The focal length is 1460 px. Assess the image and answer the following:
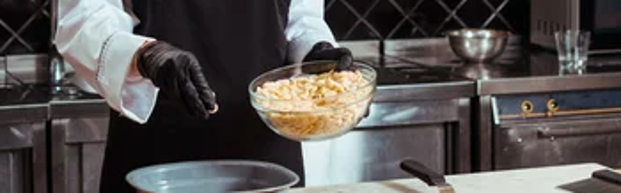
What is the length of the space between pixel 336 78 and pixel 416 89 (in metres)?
1.72

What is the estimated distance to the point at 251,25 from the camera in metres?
2.88

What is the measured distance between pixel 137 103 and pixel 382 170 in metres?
1.67

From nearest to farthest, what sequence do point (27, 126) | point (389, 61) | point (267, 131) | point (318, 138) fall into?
1. point (318, 138)
2. point (267, 131)
3. point (27, 126)
4. point (389, 61)

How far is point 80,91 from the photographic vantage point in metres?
3.99

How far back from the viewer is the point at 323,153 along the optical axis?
13.5 ft

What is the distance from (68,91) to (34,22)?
486mm

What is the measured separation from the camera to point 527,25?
197 inches

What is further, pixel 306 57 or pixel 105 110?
pixel 105 110

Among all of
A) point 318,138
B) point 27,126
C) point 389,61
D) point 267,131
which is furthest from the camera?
point 389,61

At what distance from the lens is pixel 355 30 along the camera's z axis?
479 centimetres

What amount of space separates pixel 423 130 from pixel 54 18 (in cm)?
111

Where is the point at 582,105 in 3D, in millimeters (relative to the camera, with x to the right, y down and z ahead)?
(806, 26, 4305)

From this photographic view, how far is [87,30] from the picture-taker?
255cm

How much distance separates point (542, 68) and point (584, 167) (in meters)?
1.67

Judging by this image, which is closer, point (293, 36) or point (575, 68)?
point (293, 36)

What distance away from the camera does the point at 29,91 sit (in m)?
4.05

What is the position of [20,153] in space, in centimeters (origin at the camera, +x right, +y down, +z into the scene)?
(-76, 15, 382)

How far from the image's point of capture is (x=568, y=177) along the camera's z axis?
8.85 ft

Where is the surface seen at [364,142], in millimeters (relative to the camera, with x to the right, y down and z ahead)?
(154, 131, 4136)

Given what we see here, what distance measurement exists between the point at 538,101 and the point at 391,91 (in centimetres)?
47

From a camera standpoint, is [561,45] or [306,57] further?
[561,45]

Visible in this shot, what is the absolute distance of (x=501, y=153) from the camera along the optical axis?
422cm
